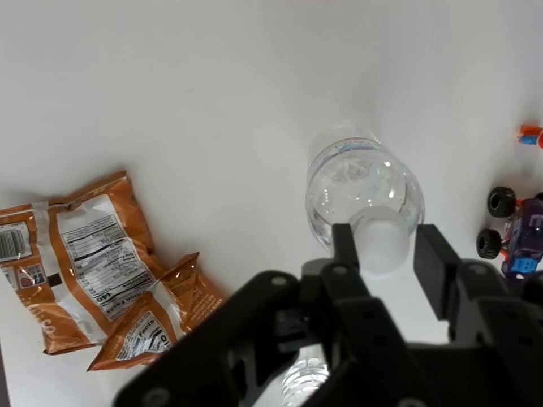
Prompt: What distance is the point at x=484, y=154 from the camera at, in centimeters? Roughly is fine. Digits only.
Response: 34

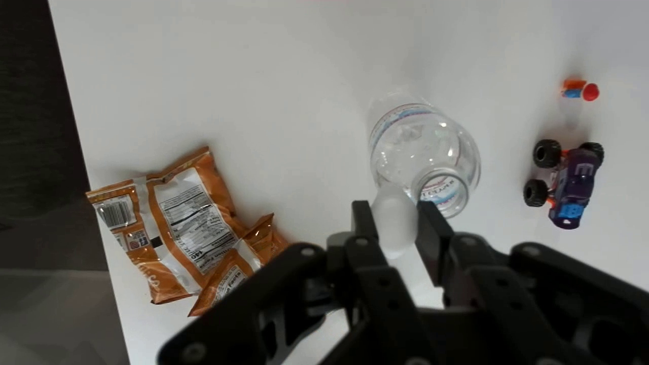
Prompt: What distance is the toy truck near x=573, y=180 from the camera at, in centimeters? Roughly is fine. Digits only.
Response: 33

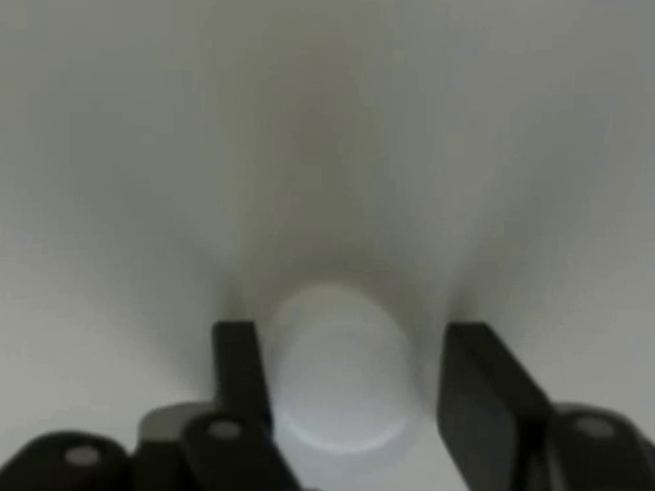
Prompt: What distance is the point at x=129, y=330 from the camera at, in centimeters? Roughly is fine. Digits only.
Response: 16

